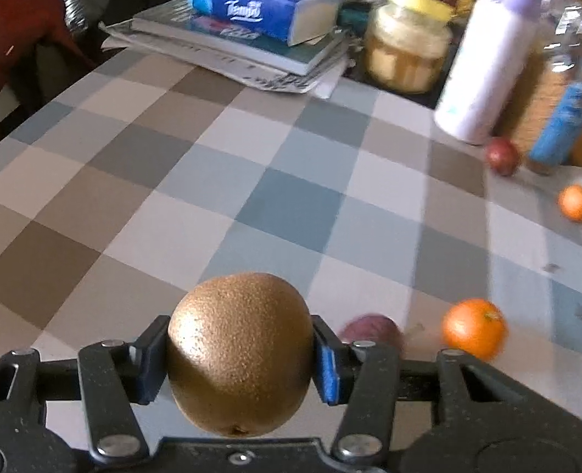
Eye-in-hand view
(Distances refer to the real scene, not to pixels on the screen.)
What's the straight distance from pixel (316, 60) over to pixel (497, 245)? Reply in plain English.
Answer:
The vector from pixel (316, 60) to pixel (497, 245) has a length of 27.5 centimeters.
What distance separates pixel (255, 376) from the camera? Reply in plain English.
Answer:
The depth of pixel (255, 376) is 10.8 centimeters.
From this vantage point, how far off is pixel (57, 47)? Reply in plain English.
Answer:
From the viewpoint of this photo, pixel (57, 47) is 39.0 centimeters away.
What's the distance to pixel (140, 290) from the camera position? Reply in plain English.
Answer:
Pixel (140, 290) appears at a camera distance of 22.6 centimeters.
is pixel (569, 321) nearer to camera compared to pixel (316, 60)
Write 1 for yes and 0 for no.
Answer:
1
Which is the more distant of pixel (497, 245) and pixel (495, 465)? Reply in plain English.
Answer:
Between pixel (497, 245) and pixel (495, 465), the more distant from the lens is pixel (497, 245).
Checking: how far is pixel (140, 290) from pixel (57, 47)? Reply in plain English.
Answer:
The distance from pixel (140, 290) to pixel (57, 47) is 35.6 centimeters.
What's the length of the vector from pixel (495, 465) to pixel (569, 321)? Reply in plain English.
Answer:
The vector from pixel (495, 465) to pixel (569, 321) has a length of 29.2 centimeters.
